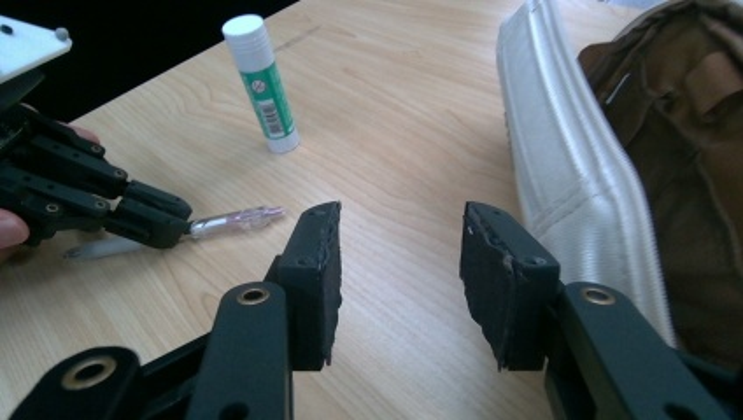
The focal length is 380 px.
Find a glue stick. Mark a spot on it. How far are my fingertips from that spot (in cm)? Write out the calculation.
Where the fingertips would meet: pixel (400, 232), depth ≈ 11.2 cm
Glue stick: pixel (244, 30), depth ≈ 22.7 cm
Forward = object depth - fingertip depth = 22.7 - 11.2 = 11.5 cm
Right of the fingertips ≈ -8.4 cm
Down from the fingertips ≈ -11.4 cm
Straight-line distance = √(forward² + right² + down²) = √(11.5² + (-8.4)² + (-11.4)²) = 18.2 cm
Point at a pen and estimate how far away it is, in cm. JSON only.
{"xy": [249, 219], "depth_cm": 25.2}
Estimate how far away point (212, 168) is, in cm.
29.5
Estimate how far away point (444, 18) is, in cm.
41.0
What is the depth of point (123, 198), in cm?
22.7
